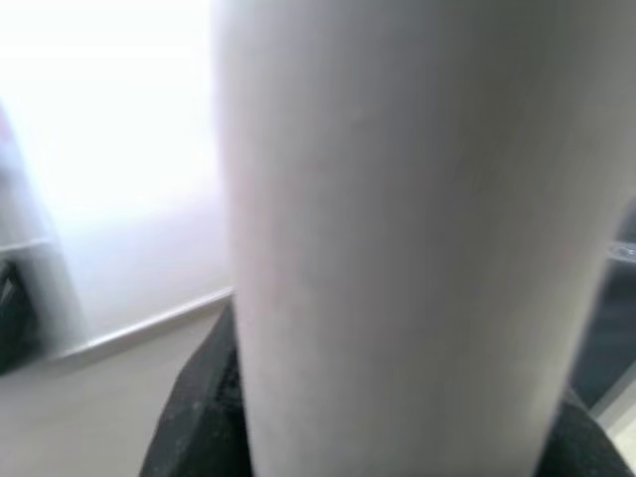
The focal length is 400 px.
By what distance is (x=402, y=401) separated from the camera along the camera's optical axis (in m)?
0.064

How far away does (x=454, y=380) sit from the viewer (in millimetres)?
63

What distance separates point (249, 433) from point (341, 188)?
0.162 ft

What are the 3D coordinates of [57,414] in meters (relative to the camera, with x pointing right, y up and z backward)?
(-0.567, -0.380, -0.849)

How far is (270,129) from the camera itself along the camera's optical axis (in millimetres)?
49

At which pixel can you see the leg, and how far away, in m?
[398, 239], 0.050 m

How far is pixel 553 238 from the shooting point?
5.2cm

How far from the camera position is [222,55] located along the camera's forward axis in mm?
43

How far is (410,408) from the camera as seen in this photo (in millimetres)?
65

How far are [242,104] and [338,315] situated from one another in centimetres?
3.1

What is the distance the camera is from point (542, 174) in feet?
0.152

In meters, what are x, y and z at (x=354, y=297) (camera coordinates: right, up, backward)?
(0.005, -0.008, -0.055)

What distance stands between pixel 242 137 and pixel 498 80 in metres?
0.031

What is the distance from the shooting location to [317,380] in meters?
0.064

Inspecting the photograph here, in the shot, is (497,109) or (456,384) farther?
(456,384)
